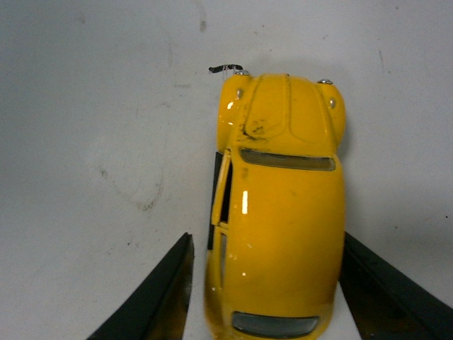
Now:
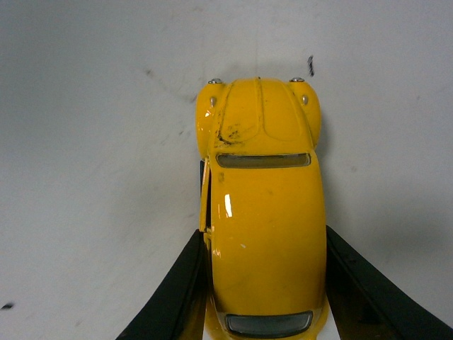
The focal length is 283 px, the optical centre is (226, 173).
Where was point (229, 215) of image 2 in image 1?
moved
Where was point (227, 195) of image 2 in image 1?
moved
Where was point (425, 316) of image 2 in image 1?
on the gripper
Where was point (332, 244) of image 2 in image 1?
on the gripper
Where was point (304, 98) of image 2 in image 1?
moved
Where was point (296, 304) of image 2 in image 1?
moved
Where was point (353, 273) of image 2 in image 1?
on the gripper
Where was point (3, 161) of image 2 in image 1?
out of view
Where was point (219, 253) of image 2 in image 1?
moved
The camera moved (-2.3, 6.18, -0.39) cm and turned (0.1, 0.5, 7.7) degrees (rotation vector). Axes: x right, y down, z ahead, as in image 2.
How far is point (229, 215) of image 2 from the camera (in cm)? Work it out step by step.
Same point in image 1: it moved, so can't triangulate
Depth ≈ 8.0 cm
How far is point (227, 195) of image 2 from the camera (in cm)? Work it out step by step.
Same point in image 1: it moved, so can't triangulate
Depth ≈ 8.1 cm
